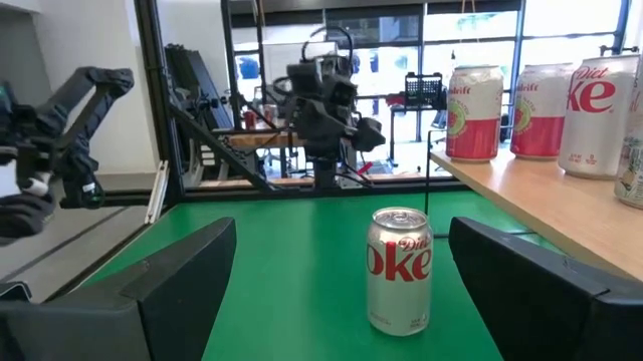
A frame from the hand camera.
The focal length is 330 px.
Query: Seen through the back of a slide of this image, which side holds the pink-labelled can at pixel <474, 98>, right or left?
[A] left
[B] right
Result: A
Query: If the pink-labelled can at pixel <474, 98> is towed to the right on screen, is it being pulled toward the tall white can at pixel <628, 187>?
[A] no
[B] yes
Result: B
Query: If the tall white can at pixel <628, 187> were pushed straight away from the red-and-white can at pixel <400, 237>, which way would it move from the camera's view, left or right?
[A] right
[B] left
Result: A
Query: Sweeping a ruler's edge top-to-bottom across the picture, which object does it meet first, the pink-labelled can at pixel <474, 98> or the tall white can at pixel <628, 187>?
[A] the pink-labelled can
[B] the tall white can
Result: A
